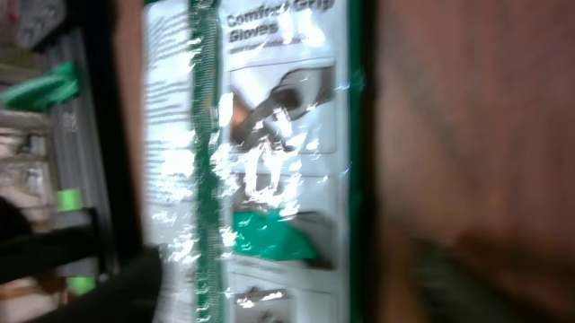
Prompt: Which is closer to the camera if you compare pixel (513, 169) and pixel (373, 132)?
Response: Pixel (513, 169)

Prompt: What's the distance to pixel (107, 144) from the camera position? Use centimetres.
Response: 19.9 centimeters

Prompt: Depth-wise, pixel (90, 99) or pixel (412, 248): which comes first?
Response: Pixel (412, 248)

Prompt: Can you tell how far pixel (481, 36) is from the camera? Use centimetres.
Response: 10.5 centimeters

